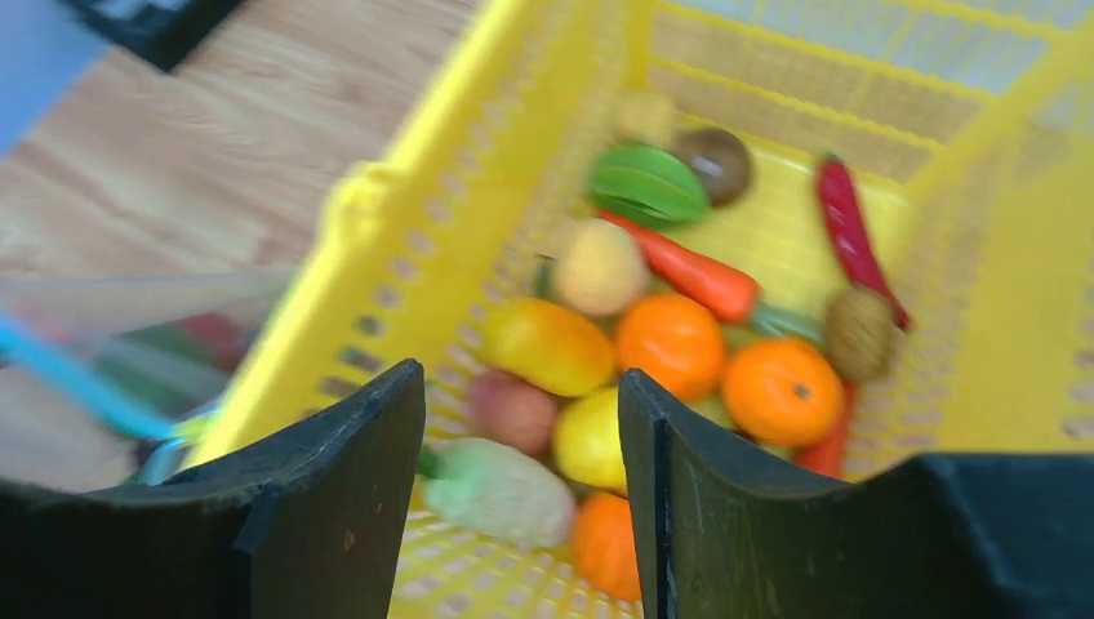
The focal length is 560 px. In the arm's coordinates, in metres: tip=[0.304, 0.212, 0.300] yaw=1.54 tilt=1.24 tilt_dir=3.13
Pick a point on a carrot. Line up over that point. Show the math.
Carrot: at (690, 275)
Spot straight below the gripper: (558, 457)
Offset right in the picture ≈ 0.100 m
Offset up in the picture ≈ 0.132 m
Picture right, in the arm's axes = (cos(yaw), sin(yaw)) = (cos(1.54), sin(1.54)) = (0.031, 1.000)
Picture up, in the arm's axes = (-sin(yaw), cos(yaw)) = (-1.000, 0.031)
Move = offset right · picture right + offset up · picture up = 0.100 · (0.031, 1.000) + 0.132 · (-1.000, 0.031) = (-0.129, 0.104) m
New position = tip + move = (0.304, 0.212) + (-0.129, 0.104) = (0.175, 0.316) m
Length of the move = √((-0.129)² + 0.104²) = 0.166 m
Lined up before moving (within 0.02 m)? 0.166 ≥ 0.02, so no
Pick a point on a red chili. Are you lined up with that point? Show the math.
Red chili: at (845, 232)
Spot straight below the gripper: (558, 457)
Offset right in the picture ≈ 0.226 m
Offset up in the picture ≈ 0.171 m
Picture right, in the arm's axes = (cos(yaw), sin(yaw)) = (cos(1.54), sin(1.54)) = (0.031, 1.000)
Picture up, in the arm's axes = (-sin(yaw), cos(yaw)) = (-1.000, 0.031)
Move = offset right · picture right + offset up · picture up = 0.226 · (0.031, 1.000) + 0.171 · (-1.000, 0.031) = (-0.164, 0.231) m
New position = tip + move = (0.304, 0.212) + (-0.164, 0.231) = (0.140, 0.443) m
Length of the move = √((-0.164)² + 0.231²) = 0.283 m
Lined up (within 0.02 m)? 0.283 ≥ 0.02, so no
